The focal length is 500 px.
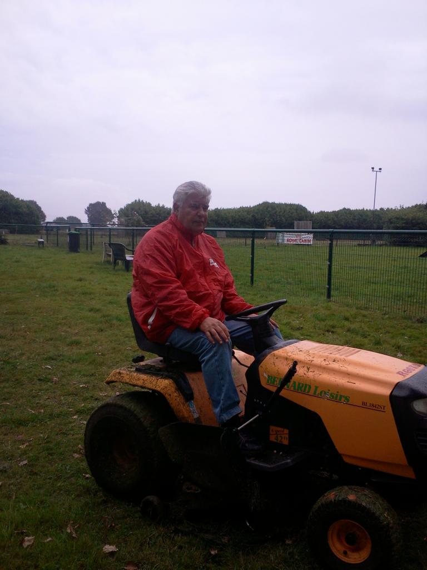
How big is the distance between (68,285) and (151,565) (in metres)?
9.62

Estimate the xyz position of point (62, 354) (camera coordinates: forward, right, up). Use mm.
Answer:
(6223, -1883, -864)

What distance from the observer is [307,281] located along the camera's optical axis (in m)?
10.4

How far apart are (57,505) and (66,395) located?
1929 mm

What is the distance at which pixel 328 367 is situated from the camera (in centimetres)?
265

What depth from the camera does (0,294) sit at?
33.2 ft

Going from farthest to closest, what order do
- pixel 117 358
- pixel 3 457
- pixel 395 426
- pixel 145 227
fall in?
pixel 145 227, pixel 117 358, pixel 3 457, pixel 395 426

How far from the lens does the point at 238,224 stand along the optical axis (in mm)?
32531

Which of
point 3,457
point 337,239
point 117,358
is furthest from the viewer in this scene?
point 337,239

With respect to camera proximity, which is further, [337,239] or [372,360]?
[337,239]

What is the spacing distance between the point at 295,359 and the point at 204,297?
29.7 inches

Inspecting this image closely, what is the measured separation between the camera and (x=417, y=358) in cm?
619

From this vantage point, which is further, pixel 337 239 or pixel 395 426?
pixel 337 239

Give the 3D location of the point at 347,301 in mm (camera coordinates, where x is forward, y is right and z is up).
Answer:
(9312, 2507, -306)

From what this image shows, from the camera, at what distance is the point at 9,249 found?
22.0 m

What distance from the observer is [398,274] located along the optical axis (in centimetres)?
846

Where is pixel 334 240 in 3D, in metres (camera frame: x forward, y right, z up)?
(9.55, 2.31, 0.86)

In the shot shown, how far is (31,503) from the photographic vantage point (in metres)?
3.08

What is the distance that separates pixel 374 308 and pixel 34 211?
5045cm

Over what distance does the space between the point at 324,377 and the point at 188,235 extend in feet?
4.51

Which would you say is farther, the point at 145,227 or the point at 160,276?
the point at 145,227

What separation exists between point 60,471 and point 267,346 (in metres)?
1.76

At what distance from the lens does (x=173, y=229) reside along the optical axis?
3.32 m
